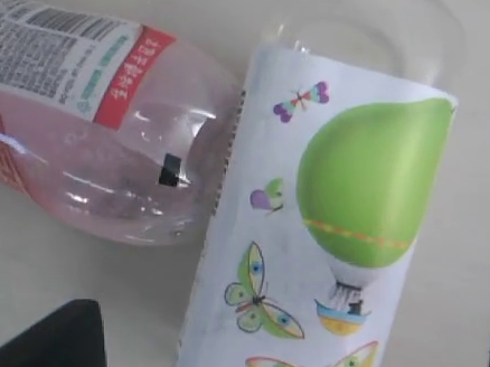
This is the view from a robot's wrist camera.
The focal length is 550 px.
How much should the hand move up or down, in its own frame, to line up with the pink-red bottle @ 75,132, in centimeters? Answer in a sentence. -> The TCP, moving up or down in gripper coordinates to center on the pink-red bottle @ 75,132, needs to go 3.4 cm up.
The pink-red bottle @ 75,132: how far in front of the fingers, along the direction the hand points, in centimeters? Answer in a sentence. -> In the pointing direction, the distance still to close between the jaws and the pink-red bottle @ 75,132 is 4.9 cm.
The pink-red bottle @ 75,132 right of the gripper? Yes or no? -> No.
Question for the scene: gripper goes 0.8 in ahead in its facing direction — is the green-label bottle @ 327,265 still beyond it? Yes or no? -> Yes.
